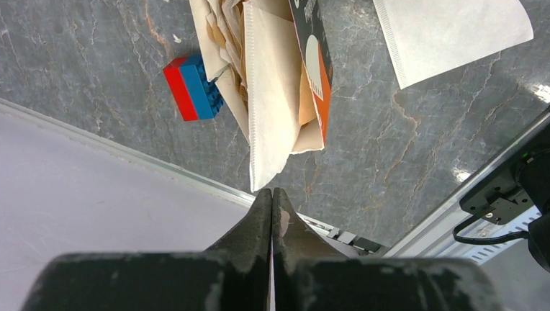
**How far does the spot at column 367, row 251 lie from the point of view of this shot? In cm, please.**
In camera coordinates, the spot at column 367, row 251 has a depth of 52.3 cm.

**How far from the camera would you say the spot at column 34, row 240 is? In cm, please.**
From where the picture was taken, the spot at column 34, row 240 is about 38.4 cm away.

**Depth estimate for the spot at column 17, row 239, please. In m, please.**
Measured from the camera, the spot at column 17, row 239 is 0.378 m away.

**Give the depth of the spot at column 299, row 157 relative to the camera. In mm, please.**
The z-distance from the camera to the spot at column 299, row 157 is 404 mm.

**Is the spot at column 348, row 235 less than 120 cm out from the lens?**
Yes

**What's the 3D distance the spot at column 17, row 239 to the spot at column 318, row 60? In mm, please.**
Taking depth into account, the spot at column 17, row 239 and the spot at column 318, row 60 are 412 mm apart.

